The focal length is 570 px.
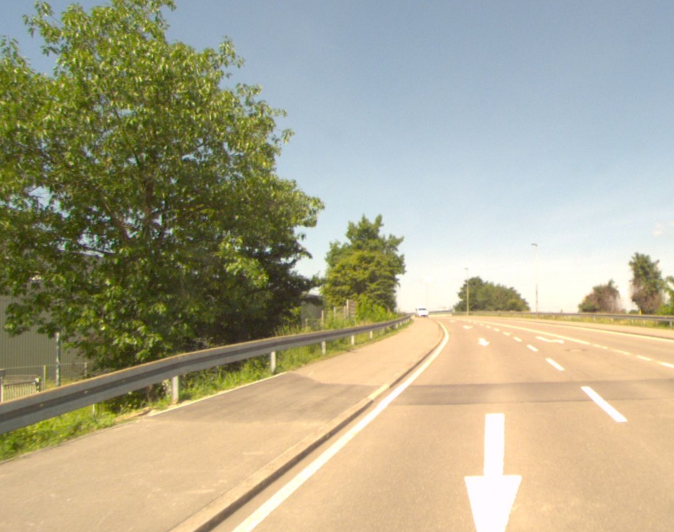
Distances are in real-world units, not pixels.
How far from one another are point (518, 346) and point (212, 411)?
51.1 ft

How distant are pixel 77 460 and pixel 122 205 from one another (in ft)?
37.4

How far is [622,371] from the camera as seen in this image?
39.9 ft

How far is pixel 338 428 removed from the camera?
770cm

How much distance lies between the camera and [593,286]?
49651 millimetres

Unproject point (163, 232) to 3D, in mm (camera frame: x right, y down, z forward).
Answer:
(-4598, -897, 18358)

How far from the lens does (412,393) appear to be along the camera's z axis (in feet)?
35.5

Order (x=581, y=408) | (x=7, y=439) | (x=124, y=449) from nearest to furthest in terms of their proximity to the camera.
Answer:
(x=7, y=439) < (x=124, y=449) < (x=581, y=408)

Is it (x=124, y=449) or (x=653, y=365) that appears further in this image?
(x=653, y=365)

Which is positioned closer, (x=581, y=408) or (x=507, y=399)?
(x=581, y=408)

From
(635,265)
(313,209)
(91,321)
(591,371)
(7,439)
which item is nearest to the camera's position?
(7,439)

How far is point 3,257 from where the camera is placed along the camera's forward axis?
1623 centimetres

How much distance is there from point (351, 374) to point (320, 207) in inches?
195

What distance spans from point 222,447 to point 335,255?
168 feet

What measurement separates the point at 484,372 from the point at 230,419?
23.8 ft

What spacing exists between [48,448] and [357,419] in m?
3.56

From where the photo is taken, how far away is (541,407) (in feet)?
28.0

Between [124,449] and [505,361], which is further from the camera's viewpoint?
[505,361]

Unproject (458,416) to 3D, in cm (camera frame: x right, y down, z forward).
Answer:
(187, 228, 825)

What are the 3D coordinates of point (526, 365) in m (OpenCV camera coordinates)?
(5.25, 2.71, 14.69)

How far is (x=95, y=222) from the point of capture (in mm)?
16142

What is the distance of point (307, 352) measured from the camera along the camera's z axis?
16.7 metres

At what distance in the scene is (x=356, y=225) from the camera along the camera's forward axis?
187 ft
